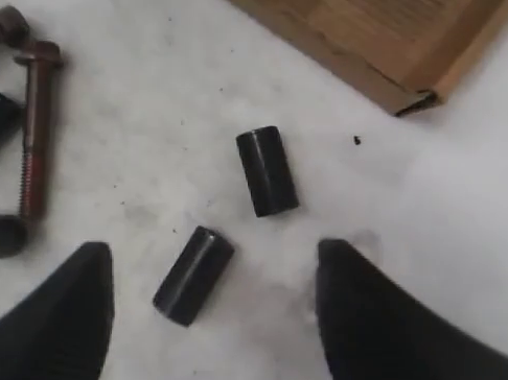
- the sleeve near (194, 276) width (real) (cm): 2
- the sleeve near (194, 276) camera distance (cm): 20
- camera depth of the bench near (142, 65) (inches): 9
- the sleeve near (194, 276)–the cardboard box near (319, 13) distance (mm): 125
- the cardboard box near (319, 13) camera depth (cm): 23
